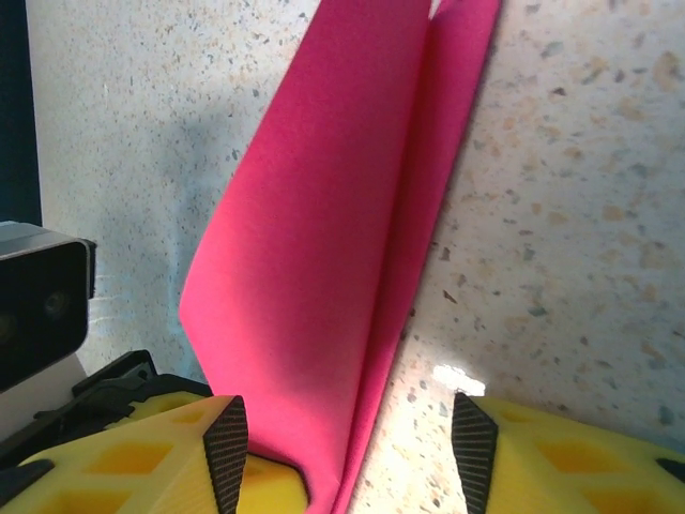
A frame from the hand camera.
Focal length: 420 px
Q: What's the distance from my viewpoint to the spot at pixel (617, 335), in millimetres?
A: 74 mm
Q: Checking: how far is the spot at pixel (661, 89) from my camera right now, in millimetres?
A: 67 mm
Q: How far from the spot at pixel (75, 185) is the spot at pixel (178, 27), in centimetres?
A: 26.4 cm
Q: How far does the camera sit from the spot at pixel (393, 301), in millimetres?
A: 108 mm
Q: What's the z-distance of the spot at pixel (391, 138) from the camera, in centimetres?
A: 9.1 cm
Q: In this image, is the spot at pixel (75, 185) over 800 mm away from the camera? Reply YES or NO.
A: NO
